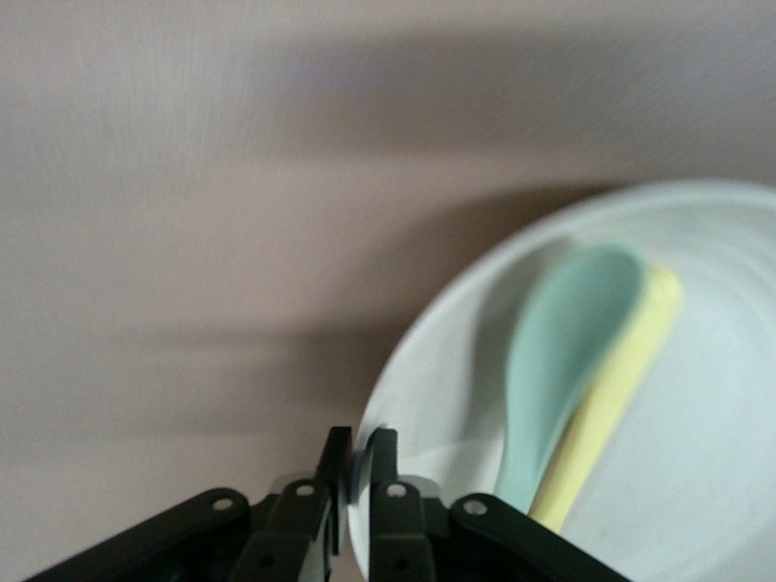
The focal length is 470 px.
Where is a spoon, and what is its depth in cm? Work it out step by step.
Pixel: (564, 352)
Edge pixels: (502, 454), (613, 244)
Size in pixels = sqrt((613 - 502)^2 + (454 - 244)^2) = 238 px
Real size ≈ 8.5 cm
Depth = focal length * real size / size in pixels = 470 * 8.5 / 238 = 16.8 cm
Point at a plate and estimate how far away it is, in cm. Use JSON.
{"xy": [714, 424], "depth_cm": 18.8}
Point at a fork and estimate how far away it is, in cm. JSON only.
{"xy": [612, 395], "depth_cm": 17.2}
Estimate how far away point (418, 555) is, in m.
0.090
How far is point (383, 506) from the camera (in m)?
0.114
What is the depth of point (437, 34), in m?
0.135
